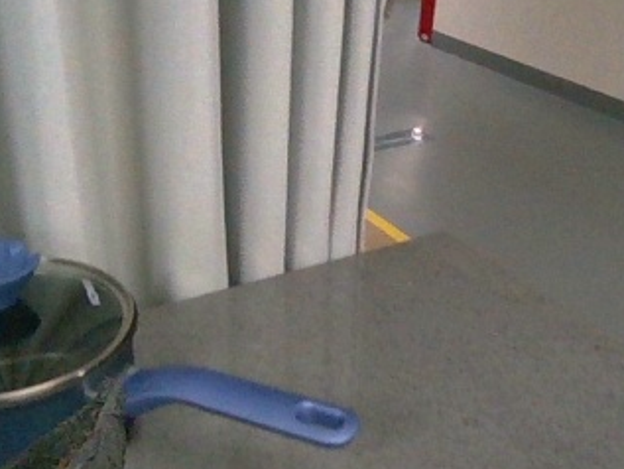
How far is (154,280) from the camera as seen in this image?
75.1cm

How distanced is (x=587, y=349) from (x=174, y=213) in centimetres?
38.7

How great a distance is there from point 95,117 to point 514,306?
0.412 metres

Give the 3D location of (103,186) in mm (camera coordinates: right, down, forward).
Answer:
(-173, -40, 672)

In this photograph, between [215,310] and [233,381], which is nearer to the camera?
[233,381]

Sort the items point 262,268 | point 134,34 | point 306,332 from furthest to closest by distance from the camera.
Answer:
point 262,268 → point 306,332 → point 134,34

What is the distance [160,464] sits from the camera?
0.538 m

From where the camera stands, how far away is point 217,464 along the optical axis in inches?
21.32

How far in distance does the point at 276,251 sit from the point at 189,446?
0.267 metres

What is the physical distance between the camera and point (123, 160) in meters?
0.686

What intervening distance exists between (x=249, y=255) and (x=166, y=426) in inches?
9.23

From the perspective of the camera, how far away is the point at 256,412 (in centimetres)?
44.7

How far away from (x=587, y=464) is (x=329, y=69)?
398 mm

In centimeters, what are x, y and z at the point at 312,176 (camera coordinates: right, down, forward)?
(0.1, -5.6, 76.2)

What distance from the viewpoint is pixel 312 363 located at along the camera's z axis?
0.650 metres

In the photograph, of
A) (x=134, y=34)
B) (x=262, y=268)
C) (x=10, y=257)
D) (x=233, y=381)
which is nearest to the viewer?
(x=233, y=381)

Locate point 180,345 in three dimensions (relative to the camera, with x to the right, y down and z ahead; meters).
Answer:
(-0.110, 0.094, 0.670)

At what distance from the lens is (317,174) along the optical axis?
763mm

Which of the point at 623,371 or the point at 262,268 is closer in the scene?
the point at 623,371

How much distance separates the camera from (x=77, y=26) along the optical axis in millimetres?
596

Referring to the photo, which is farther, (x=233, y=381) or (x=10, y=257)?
(x=10, y=257)

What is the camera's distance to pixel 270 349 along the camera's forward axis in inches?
26.24

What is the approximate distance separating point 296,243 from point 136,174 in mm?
179
